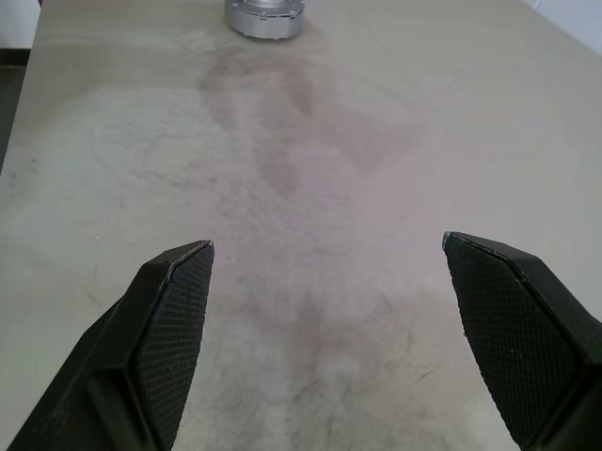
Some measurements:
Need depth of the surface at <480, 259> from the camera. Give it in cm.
8.6

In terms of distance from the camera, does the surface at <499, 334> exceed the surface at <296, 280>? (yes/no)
no

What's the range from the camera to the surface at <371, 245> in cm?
25.0

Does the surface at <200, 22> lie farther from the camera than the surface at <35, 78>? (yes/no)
yes

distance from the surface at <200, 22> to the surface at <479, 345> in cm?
44.9

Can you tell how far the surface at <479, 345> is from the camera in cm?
8.6

